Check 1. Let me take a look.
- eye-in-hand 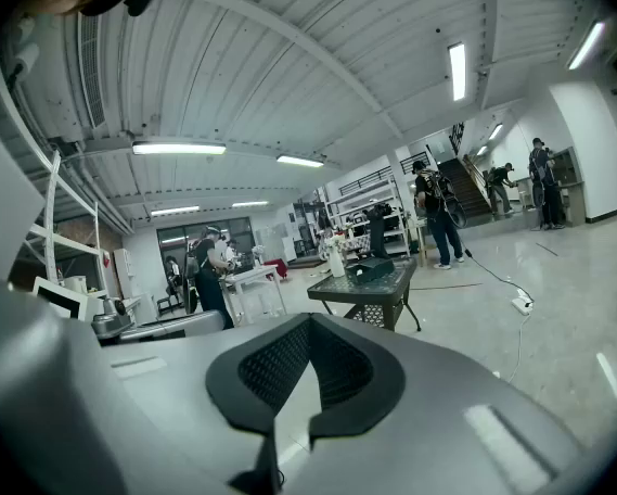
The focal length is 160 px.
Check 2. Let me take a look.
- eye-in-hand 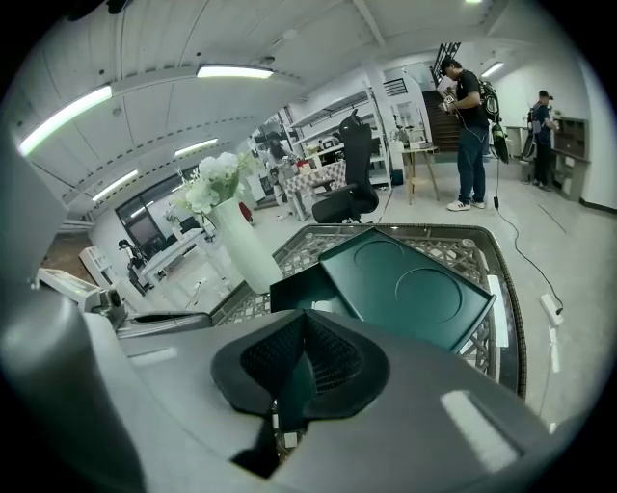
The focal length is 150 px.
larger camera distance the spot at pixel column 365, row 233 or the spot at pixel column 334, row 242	The spot at pixel column 334, row 242.
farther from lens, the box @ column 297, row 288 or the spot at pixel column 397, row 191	The spot at pixel column 397, row 191.
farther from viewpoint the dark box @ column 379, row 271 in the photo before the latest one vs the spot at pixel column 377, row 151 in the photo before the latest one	The spot at pixel column 377, row 151 in the photo before the latest one.
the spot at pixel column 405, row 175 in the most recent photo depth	2.6 metres.
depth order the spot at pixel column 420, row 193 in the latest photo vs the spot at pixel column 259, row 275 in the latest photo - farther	The spot at pixel column 420, row 193 in the latest photo.
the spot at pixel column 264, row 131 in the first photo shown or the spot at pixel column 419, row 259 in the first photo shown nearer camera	The spot at pixel column 264, row 131 in the first photo shown.
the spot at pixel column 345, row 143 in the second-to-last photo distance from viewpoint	3.2 metres.
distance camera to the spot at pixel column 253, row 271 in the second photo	0.3 metres.
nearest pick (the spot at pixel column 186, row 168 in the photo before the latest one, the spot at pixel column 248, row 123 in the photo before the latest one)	The spot at pixel column 248, row 123 in the photo before the latest one.
